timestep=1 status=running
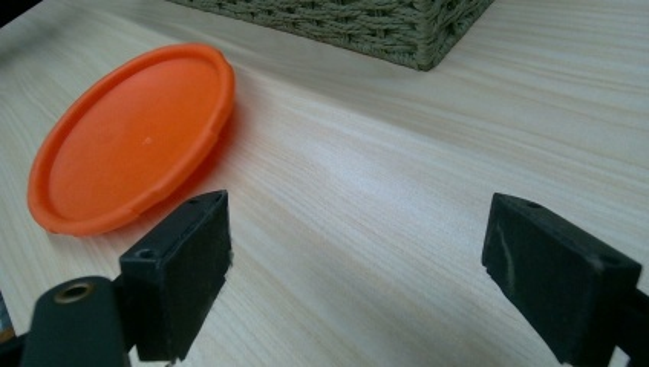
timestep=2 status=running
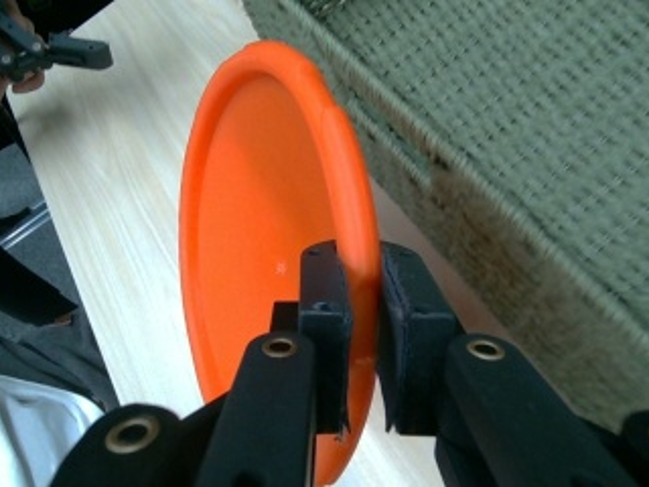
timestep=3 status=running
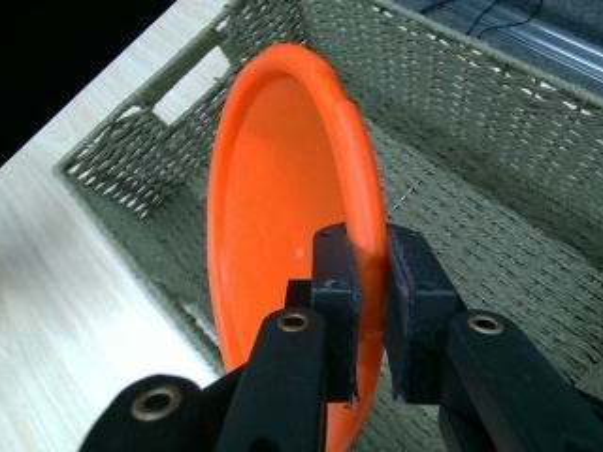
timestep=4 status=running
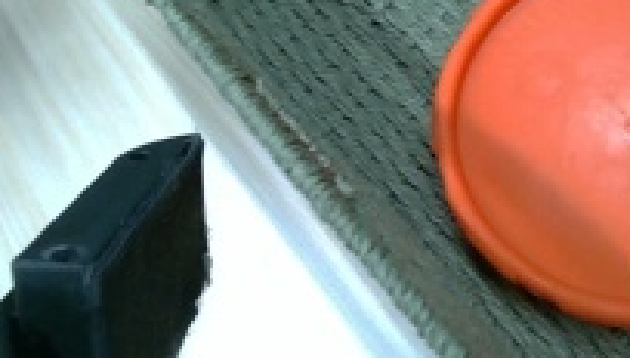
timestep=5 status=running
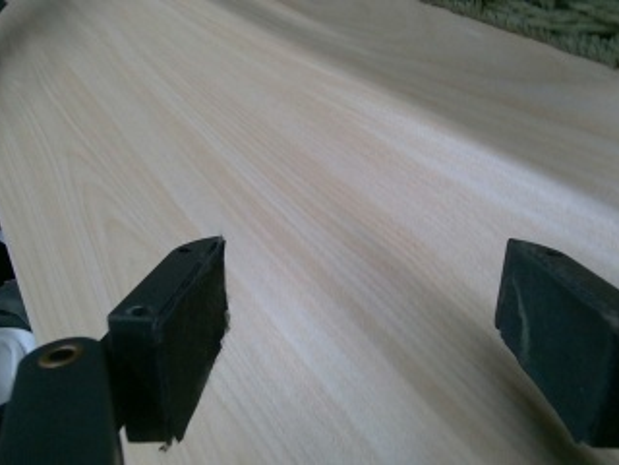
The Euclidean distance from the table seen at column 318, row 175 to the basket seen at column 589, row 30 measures 10.4 cm.
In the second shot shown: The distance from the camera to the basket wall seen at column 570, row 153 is 29.5 cm.
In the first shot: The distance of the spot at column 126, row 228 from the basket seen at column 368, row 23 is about 18.6 cm.
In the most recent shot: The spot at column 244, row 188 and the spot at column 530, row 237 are 11.9 cm apart.
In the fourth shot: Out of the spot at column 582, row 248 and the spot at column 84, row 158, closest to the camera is the spot at column 582, row 248.
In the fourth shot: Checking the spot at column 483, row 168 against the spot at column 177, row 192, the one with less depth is the spot at column 177, row 192.
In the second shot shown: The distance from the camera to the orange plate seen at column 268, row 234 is 19.8 cm.
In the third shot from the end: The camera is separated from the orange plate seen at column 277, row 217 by 20.5 cm.
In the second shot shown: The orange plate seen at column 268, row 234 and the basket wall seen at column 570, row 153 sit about 21.9 cm from each other.
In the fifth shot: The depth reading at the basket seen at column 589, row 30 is 12.8 cm.
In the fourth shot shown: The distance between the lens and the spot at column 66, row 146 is 39.3 cm.
